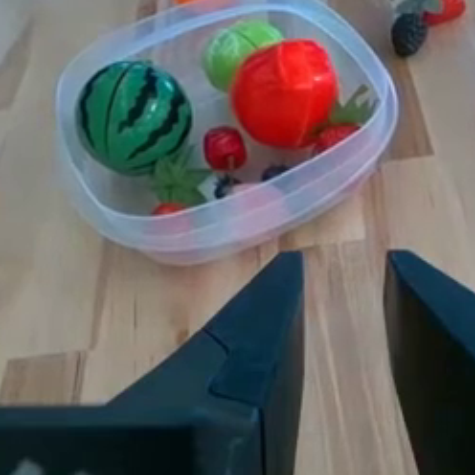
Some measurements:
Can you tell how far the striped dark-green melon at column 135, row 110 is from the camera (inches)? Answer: About 12in from the camera.
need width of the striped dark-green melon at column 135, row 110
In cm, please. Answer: Approximately 6cm.
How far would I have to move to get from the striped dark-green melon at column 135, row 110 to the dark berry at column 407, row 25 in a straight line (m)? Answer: Estimated: 0.18m.
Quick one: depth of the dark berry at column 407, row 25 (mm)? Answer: It's 385mm away.
